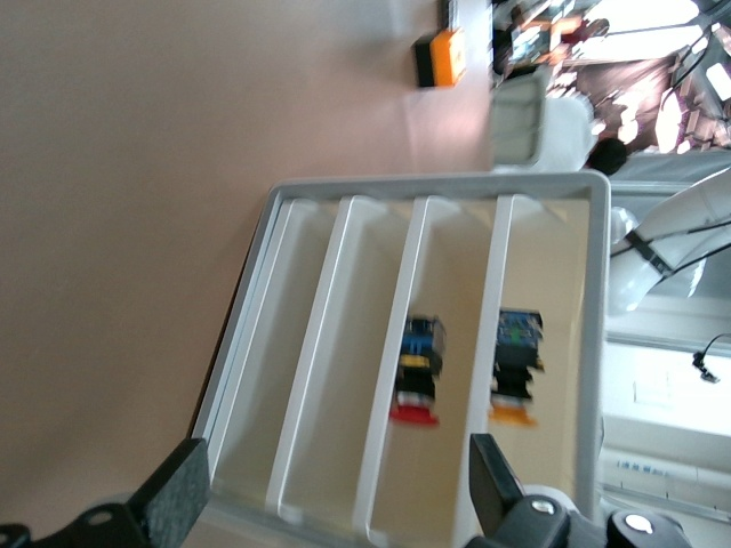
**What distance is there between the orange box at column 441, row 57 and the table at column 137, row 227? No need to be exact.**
629 mm

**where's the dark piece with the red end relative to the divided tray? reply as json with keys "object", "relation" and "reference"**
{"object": "dark piece with the red end", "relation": "in", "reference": "divided tray"}

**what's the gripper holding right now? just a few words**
nothing, it's empty

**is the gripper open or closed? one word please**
open

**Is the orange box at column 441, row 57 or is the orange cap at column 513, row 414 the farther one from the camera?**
The orange box

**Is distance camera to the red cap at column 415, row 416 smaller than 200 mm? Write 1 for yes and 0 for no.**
0

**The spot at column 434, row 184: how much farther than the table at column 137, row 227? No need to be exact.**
60 mm

